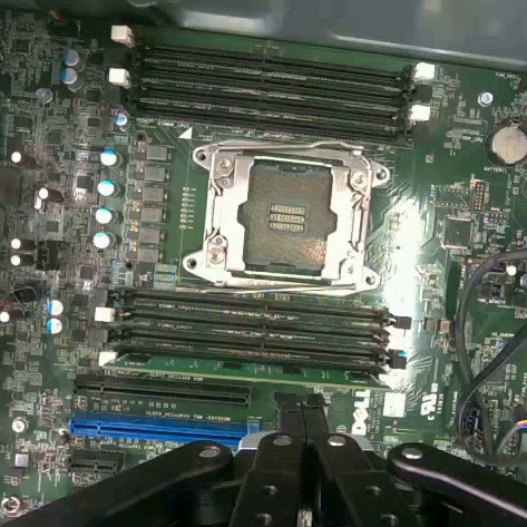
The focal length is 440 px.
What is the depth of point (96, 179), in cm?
22.9
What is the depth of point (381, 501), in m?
0.078
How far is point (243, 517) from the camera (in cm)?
7.3
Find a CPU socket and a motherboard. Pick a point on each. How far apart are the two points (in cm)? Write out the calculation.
CPU socket: at (286, 205), depth ≈ 23.3 cm
Motherboard: at (244, 220), depth ≈ 23.2 cm
Gap across the image ≈ 2.4 cm
Depth gap = 23.3 - 23.2 = 0.1 cm
Total distance = √(gap across the image² + depth gap²) = √(2.4² + 0.1²) = 2.4 cm
